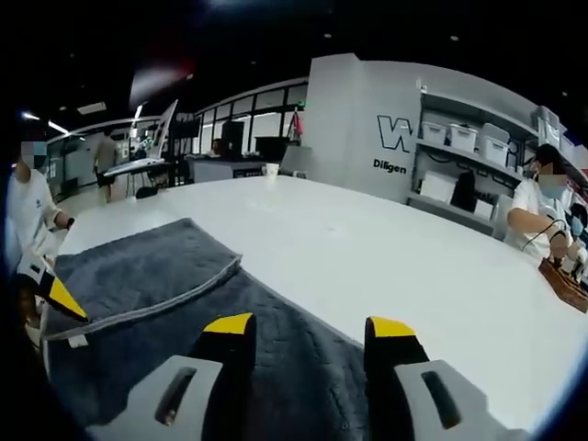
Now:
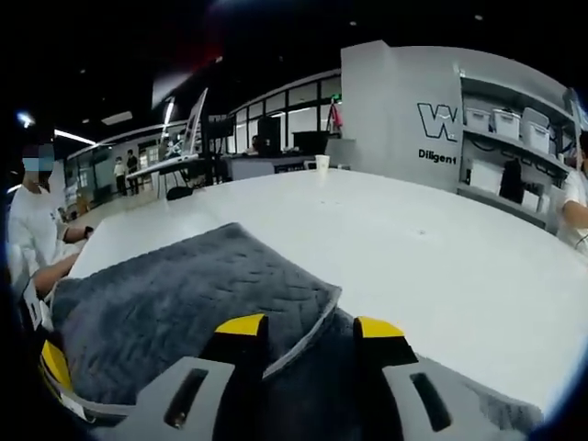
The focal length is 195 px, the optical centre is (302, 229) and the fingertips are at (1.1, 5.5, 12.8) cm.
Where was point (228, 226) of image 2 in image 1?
[182, 220]
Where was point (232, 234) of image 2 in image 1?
[186, 227]
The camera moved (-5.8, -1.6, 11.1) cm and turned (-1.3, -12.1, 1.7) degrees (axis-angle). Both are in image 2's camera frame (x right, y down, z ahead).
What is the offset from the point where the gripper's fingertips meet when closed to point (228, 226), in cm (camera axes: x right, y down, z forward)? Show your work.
Same point in image 1: (182, 220)
Lens distortion: too large to triangulate
Depth by eye: about 29.5 cm
Right of the camera: about -11.8 cm
Down from the camera: about -0.5 cm
From the fingertips = (right, down, depth) - fingertips = (-11.8, -0.5, 29.5) - (1.1, 5.5, 12.8) = (-12.9, -6.0, 16.7) cm
Would closing now pinch that exact spot? no
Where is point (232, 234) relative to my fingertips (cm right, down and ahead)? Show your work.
Same point in image 1: (186, 227)
Lens distortion: too large to triangulate
Depth by eye: about 27.5 cm
Right of the camera: about -10.3 cm
Down from the camera: about 0.8 cm
From the fingertips = (right, down, depth) - fingertips = (-10.3, 0.8, 27.5) - (1.1, 5.5, 12.8) = (-11.4, -4.7, 14.7) cm
Would closing now pinch that exact spot? no
